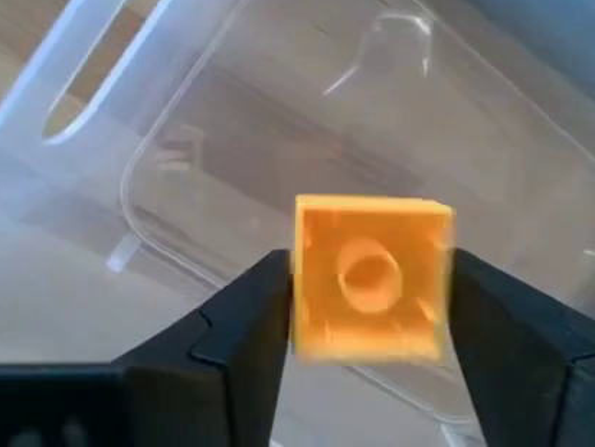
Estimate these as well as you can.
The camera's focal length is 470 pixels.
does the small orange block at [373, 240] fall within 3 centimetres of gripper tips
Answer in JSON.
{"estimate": true}
